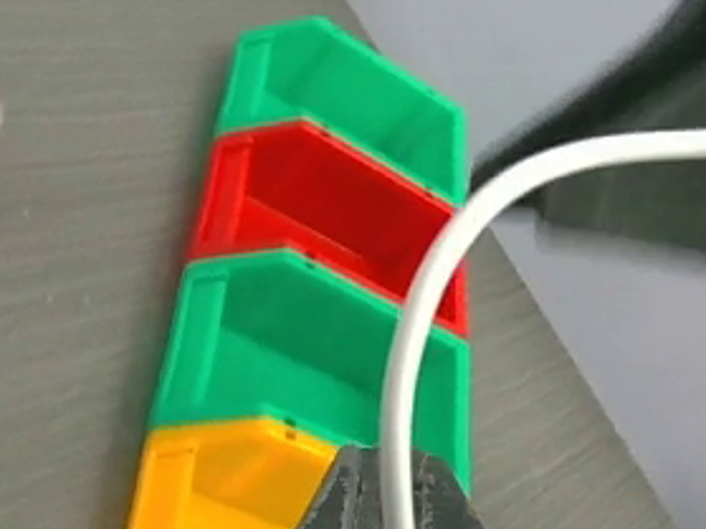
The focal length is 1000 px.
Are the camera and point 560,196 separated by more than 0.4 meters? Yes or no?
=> no
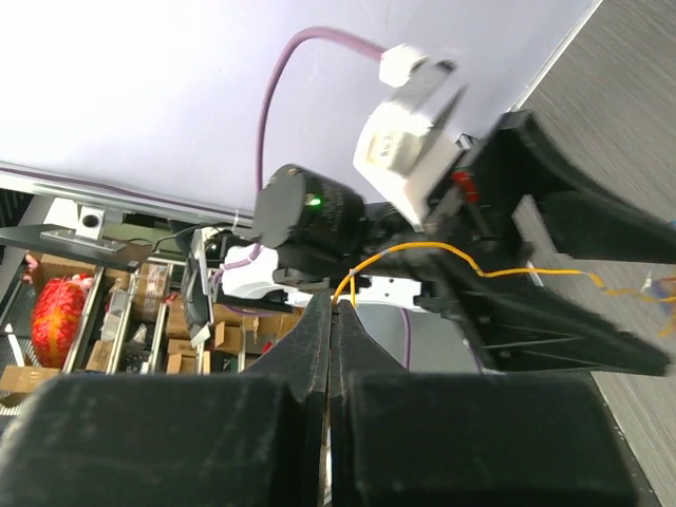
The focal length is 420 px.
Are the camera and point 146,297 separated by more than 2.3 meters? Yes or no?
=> yes
